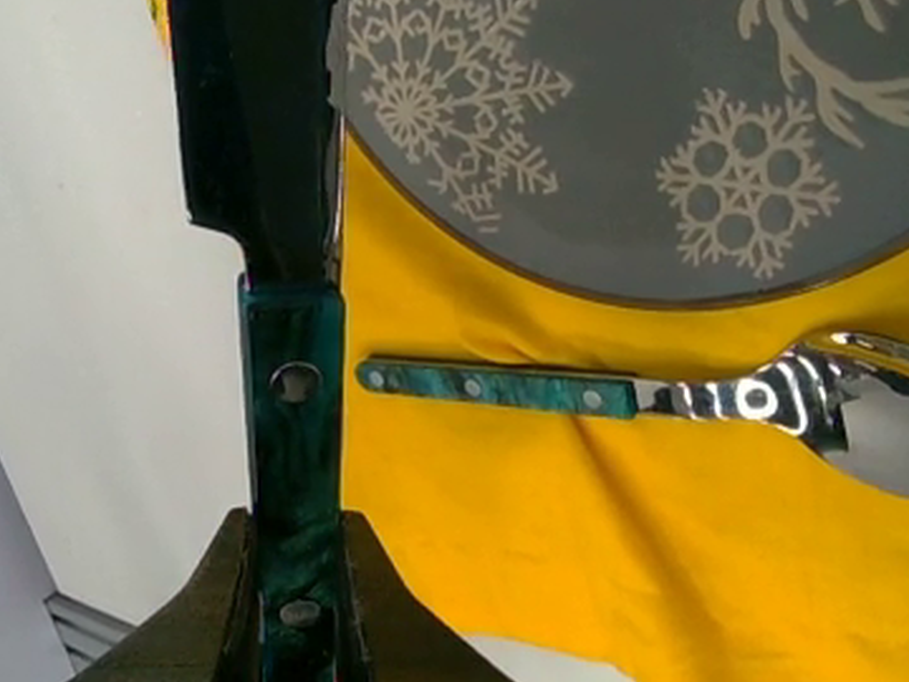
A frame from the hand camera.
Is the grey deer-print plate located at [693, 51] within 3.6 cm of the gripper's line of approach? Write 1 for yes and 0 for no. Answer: 0
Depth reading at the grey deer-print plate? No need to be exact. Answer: Around 23 cm.
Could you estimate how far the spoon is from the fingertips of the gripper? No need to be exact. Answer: Around 15 cm.
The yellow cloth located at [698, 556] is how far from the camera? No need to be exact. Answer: Around 29 cm.
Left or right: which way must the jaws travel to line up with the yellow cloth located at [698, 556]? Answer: Right.
